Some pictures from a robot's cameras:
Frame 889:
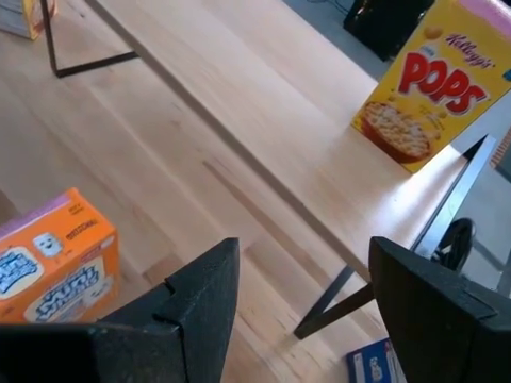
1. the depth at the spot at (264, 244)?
Roughly 0.382 m.
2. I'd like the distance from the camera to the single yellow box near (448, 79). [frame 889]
Roughly 0.232 m.
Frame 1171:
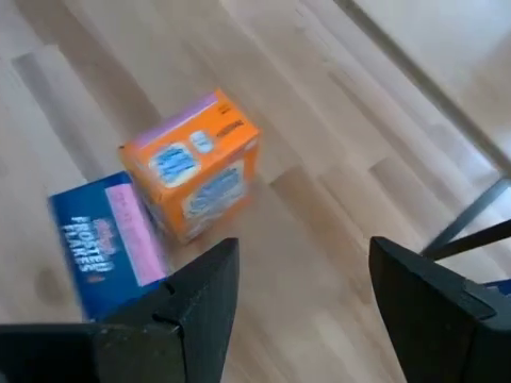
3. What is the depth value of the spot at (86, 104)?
Roughly 0.343 m.
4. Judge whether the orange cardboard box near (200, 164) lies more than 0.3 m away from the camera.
Nope.
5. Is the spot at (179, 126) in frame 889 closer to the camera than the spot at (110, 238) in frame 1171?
Nope.
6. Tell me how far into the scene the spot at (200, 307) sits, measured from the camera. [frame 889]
Roughly 0.068 m.
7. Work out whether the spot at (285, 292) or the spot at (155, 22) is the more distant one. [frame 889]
The spot at (285, 292).
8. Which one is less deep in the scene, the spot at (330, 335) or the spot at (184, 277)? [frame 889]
The spot at (184, 277).
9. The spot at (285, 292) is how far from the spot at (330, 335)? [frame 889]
Roughly 0.063 m.
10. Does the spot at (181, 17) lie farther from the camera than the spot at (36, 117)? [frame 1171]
Yep.
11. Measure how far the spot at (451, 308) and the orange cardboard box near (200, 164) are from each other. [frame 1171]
Roughly 0.153 m.
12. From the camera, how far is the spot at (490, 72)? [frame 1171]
Roughly 0.207 m.
